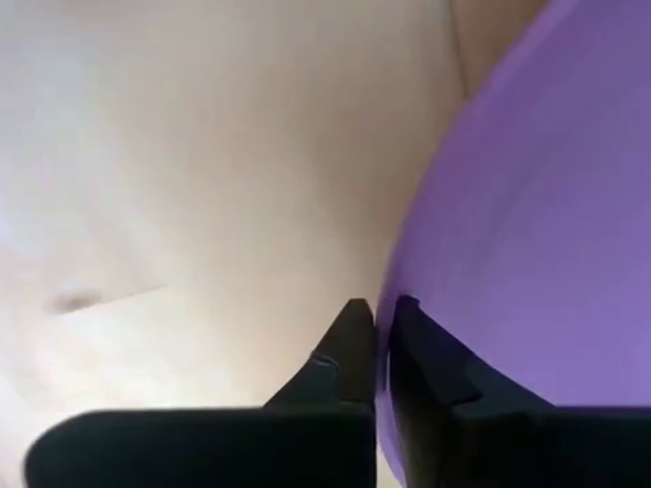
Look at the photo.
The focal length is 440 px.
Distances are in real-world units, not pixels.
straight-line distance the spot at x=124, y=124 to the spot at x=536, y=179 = 4 inches.
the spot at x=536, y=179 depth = 4 inches.
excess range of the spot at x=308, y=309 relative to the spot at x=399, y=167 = 1 inch.
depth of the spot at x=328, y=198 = 5 inches.
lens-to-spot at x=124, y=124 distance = 5 inches.
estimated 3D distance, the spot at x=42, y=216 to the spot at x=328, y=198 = 3 inches.
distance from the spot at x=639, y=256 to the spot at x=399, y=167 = 3 inches.
